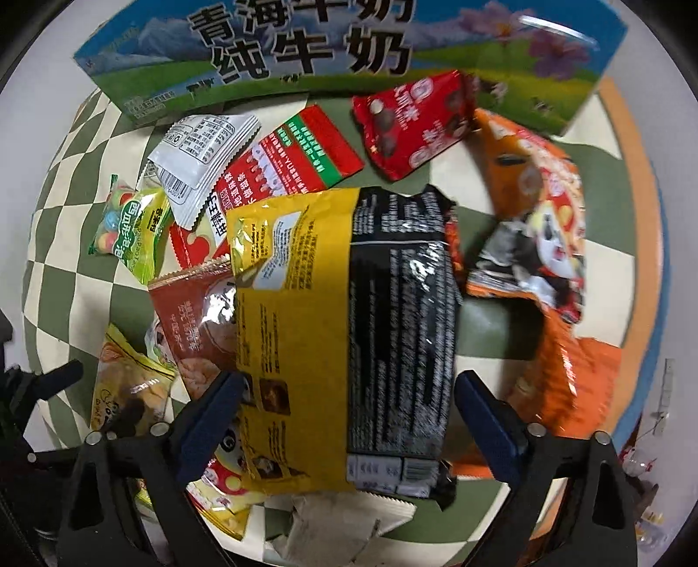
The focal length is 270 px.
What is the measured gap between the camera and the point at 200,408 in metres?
0.076

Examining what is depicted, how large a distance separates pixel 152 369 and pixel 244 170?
177 millimetres

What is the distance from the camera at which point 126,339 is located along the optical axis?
184mm

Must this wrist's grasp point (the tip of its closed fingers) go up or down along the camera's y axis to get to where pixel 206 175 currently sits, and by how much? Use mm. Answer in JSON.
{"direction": "up", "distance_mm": 124}

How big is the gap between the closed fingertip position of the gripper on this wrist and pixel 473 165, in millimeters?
161

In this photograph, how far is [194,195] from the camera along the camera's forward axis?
0.165 metres

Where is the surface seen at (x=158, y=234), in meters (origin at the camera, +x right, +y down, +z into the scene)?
(-0.156, -0.050, 0.179)

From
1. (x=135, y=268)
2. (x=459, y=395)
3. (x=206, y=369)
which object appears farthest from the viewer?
(x=135, y=268)

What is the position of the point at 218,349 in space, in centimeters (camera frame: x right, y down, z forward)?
(-7.7, 3.2, 14.6)

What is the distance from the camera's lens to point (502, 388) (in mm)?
154

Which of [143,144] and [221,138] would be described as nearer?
[221,138]

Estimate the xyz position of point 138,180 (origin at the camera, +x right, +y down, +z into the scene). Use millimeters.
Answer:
(-211, -116, 193)

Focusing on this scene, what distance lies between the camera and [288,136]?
0.164 m

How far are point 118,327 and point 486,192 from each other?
0.330 meters

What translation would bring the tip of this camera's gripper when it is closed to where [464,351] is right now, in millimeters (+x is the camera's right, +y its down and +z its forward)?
(75, 0, 31)

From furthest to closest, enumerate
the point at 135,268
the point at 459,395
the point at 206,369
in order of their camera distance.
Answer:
the point at 135,268
the point at 206,369
the point at 459,395

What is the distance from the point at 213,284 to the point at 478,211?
6.94 inches

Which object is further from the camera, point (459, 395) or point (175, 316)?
point (175, 316)

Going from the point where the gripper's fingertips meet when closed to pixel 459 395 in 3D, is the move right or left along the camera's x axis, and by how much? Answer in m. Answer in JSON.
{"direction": "right", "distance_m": 0.045}

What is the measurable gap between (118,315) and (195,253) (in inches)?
4.57

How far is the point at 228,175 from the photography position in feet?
0.559

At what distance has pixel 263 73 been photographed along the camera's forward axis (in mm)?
131

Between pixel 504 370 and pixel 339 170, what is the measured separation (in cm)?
17.2

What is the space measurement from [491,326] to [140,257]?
0.904 feet

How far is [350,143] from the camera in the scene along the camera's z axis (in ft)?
0.542

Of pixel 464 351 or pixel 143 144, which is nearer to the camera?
pixel 464 351

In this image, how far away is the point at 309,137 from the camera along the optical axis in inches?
6.43
